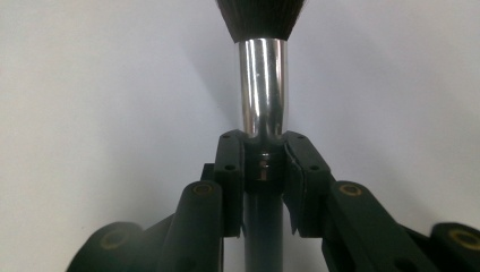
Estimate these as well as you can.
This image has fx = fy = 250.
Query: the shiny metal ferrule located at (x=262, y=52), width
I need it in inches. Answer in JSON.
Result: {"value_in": 0.5}
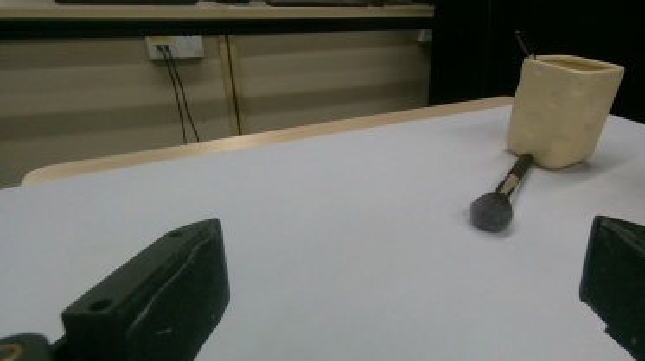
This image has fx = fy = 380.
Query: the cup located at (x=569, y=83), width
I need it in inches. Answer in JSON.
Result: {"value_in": 3.9}
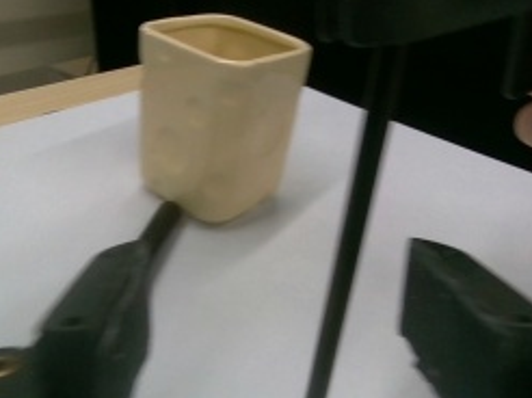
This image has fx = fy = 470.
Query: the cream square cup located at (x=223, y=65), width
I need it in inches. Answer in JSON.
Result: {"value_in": 3.7}
